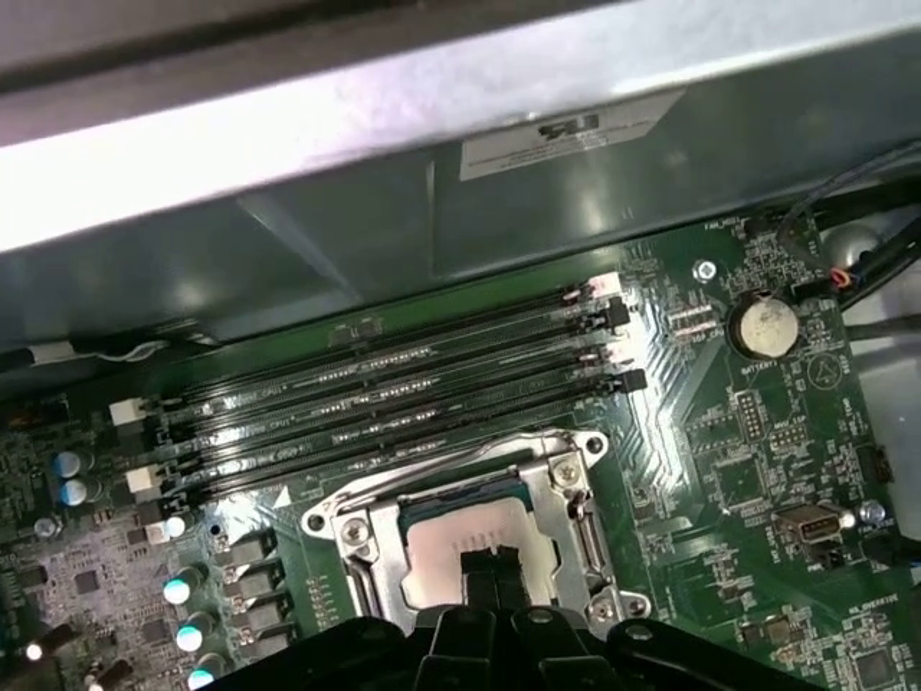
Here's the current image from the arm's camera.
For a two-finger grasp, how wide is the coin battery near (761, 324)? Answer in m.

0.023

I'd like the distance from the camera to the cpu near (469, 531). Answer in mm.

179

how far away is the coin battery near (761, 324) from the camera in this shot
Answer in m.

0.187

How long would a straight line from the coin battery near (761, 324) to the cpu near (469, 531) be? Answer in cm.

11.7

